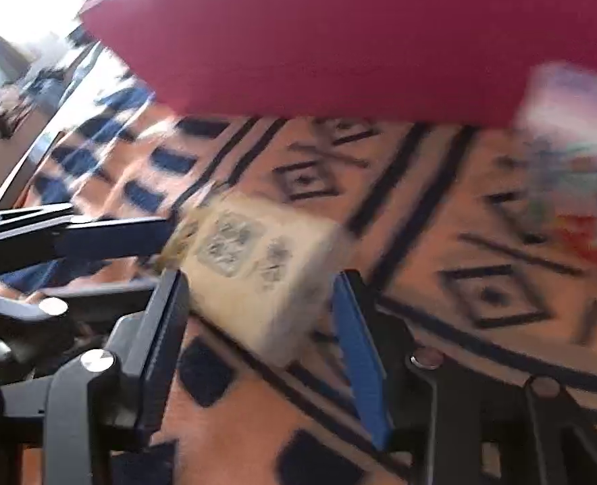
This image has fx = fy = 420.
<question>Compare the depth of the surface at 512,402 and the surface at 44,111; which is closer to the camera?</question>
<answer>The surface at 512,402</answer>
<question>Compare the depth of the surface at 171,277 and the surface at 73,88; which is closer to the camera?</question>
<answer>The surface at 171,277</answer>
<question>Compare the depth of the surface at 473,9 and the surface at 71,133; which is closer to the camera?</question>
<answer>The surface at 473,9</answer>
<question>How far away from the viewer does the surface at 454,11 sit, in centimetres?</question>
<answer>About 10.9 cm</answer>
